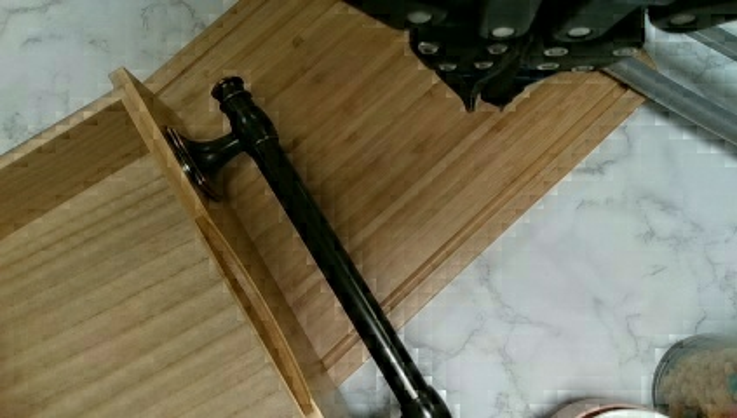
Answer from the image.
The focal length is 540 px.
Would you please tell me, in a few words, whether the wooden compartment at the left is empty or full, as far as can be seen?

Empty, as far as visible

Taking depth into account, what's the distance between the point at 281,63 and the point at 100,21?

16.8 cm.

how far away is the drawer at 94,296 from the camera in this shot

43.4 cm.

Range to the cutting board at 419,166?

44.2 cm.

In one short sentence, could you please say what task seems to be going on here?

A robot or hand-held gripper seems to be opening or closing a wooden drawer by its handle.

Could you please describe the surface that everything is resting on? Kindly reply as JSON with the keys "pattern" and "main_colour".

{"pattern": "marble-like veins", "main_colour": "white"}

